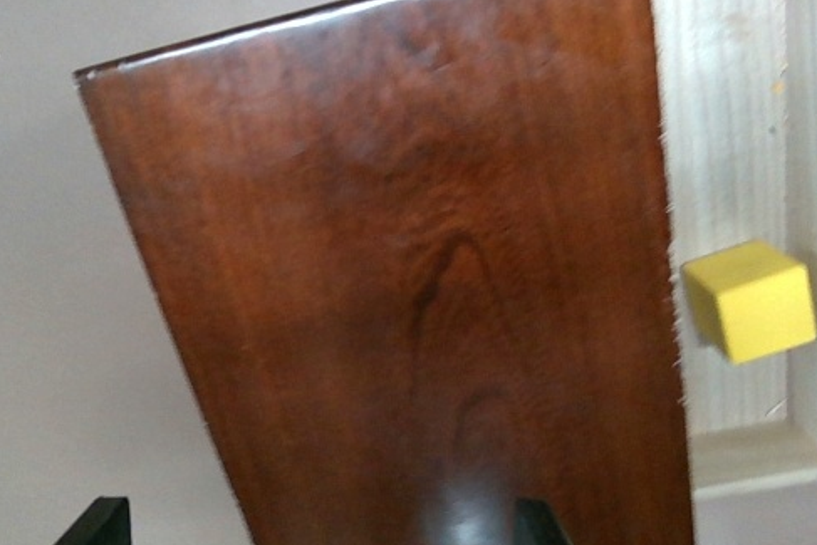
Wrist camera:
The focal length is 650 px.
* **the yellow block at pixel (750, 301) width (real):** 68 mm.
* **the yellow block at pixel (750, 301) depth:** 357 mm.
